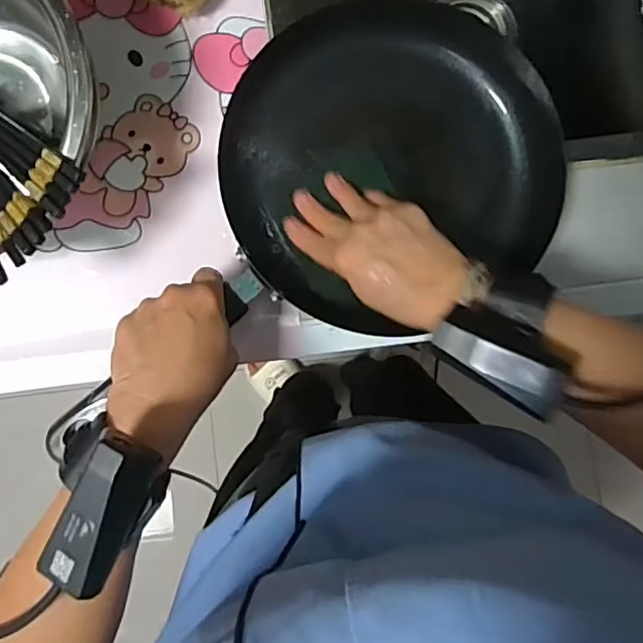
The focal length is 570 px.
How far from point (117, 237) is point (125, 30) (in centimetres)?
17.6

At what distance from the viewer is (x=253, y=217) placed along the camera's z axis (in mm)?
444

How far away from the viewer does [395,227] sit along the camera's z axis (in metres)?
0.386

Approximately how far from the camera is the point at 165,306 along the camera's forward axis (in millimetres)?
364

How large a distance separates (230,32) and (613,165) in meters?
0.334

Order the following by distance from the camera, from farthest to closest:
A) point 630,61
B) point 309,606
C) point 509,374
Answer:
1. point 630,61
2. point 509,374
3. point 309,606

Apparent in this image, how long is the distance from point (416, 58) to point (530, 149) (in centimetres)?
11.3

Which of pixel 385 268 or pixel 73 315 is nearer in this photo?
pixel 385 268

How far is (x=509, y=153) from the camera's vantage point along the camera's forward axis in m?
0.443

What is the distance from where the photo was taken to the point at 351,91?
17.04 inches

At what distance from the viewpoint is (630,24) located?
0.668 m

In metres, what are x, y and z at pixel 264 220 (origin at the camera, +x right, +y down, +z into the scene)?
(-0.047, -0.084, 0.445)

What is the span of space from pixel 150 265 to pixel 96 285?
0.046 metres

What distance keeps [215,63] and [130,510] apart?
33.7 centimetres

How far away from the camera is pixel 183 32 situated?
1.429 feet

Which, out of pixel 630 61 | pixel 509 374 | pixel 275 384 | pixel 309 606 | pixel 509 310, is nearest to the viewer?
pixel 309 606

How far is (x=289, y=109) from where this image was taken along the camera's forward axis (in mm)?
430

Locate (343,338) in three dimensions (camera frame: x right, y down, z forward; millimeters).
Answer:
(14, 7, 466)

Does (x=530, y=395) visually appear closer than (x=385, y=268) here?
Yes

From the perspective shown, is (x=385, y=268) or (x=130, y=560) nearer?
(x=130, y=560)

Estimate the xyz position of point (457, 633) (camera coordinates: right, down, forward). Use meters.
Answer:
(0.038, 0.087, 0.197)

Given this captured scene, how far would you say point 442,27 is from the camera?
0.414m
